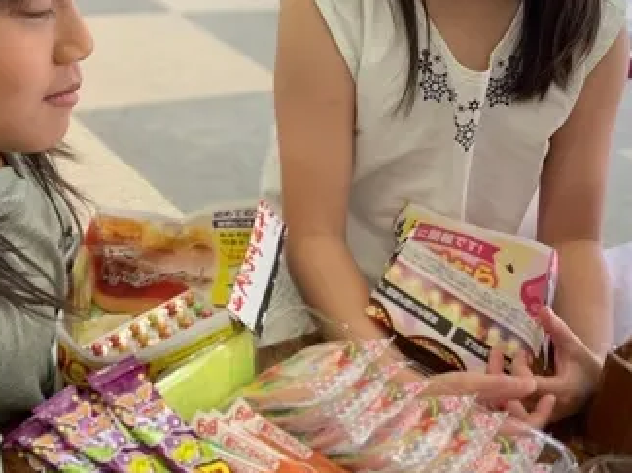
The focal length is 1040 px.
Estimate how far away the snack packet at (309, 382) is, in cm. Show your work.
Endpoints: (261, 414), (387, 342)
Actual size: about 9.6 cm
Size in the image = sqrt((387 - 261)^2 + (414 - 342)^2) = 145 px
Distance = focal length * actual size / size in the image = 1040 * 9.6 / 145 = 68.9 cm
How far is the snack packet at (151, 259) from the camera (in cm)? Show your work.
Endpoints: (74, 267), (243, 259)
Actual size: about 12.3 cm
Size in the image = sqrt((243 - 74)^2 + (267 - 259)^2) = 169 px
Distance = focal length * actual size / size in the image = 1040 * 12.3 / 169 = 75.7 cm
